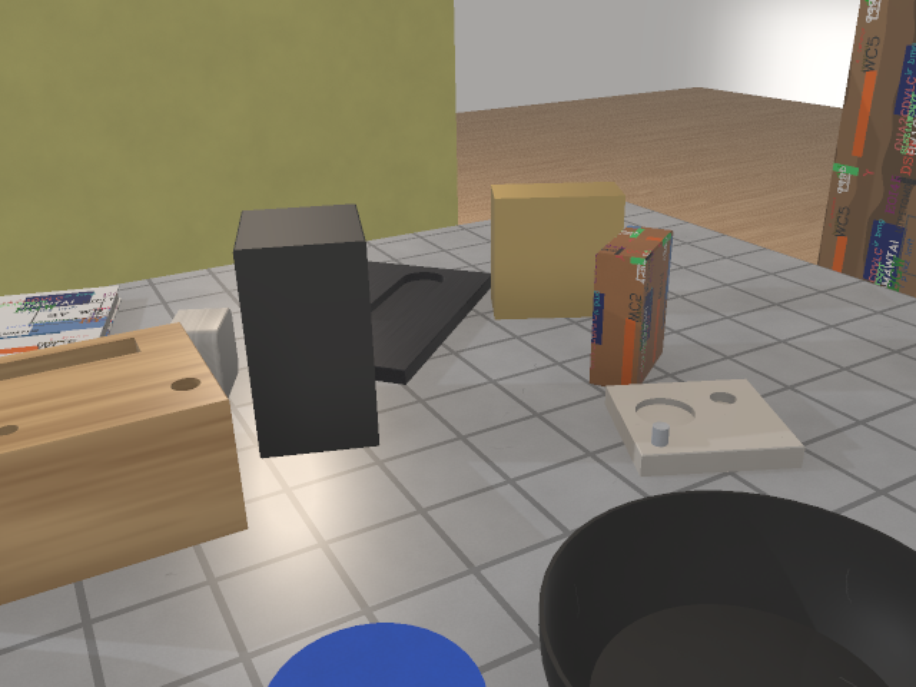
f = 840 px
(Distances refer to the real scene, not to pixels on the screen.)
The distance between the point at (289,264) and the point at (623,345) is 16.8 centimetres.
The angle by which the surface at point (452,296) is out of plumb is 90 deg.
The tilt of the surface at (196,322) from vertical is 90 deg.
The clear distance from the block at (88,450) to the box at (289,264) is 1.8 centimetres.
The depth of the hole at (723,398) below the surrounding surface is 0.5 centimetres.
